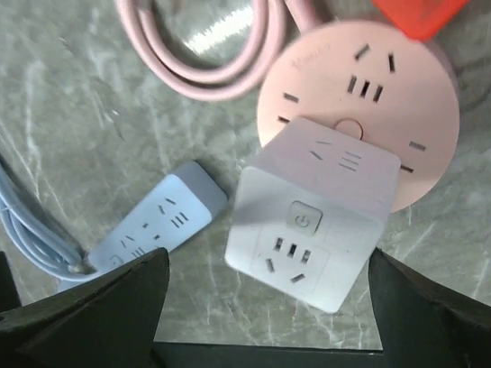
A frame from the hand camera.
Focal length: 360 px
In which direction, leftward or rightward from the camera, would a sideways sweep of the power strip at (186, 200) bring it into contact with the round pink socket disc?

rightward

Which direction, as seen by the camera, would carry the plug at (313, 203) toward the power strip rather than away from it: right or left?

left

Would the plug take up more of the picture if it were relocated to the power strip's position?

no

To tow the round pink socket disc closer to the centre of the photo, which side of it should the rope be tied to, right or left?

left

